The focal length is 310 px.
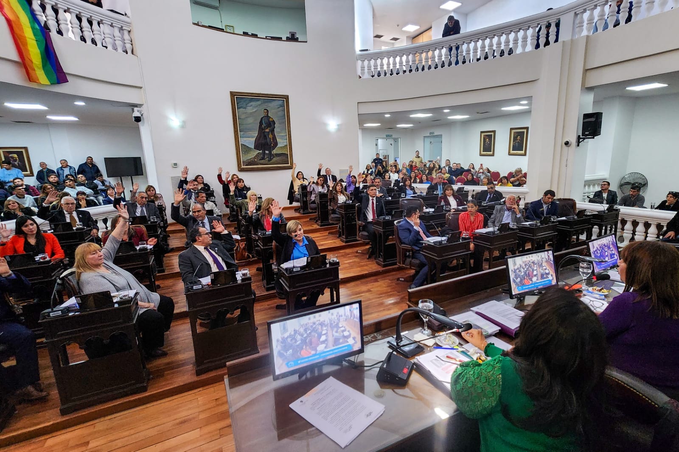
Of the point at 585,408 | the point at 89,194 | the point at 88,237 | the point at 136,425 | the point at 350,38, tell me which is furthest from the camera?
the point at 350,38

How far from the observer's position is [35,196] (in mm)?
7703

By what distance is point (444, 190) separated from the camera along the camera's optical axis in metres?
6.77

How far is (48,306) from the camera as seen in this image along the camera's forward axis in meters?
3.56

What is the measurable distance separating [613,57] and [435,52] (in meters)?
4.02

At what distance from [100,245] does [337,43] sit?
809cm

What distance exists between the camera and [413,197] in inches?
293

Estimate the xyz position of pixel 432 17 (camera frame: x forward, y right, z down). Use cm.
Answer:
(1144, 341, -770)

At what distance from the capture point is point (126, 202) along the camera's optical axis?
19.7ft

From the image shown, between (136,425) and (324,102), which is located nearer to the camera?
(136,425)

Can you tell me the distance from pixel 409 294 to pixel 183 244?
5.15 m

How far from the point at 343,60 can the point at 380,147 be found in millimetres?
6412

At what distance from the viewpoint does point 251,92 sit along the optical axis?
8.45m

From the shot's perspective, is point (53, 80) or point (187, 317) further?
point (53, 80)

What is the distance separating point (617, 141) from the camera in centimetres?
827

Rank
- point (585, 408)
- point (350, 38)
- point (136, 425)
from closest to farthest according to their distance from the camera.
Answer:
point (585, 408) → point (136, 425) → point (350, 38)

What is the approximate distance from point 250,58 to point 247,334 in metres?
7.81

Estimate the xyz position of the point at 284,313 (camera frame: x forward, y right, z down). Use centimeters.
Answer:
(389, -68, 110)

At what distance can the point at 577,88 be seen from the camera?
6637 mm

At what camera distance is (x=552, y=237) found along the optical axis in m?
5.02

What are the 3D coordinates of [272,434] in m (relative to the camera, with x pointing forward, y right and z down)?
(1.37, -0.30, 0.92)

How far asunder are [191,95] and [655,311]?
893cm

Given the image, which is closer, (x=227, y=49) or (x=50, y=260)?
(x=50, y=260)
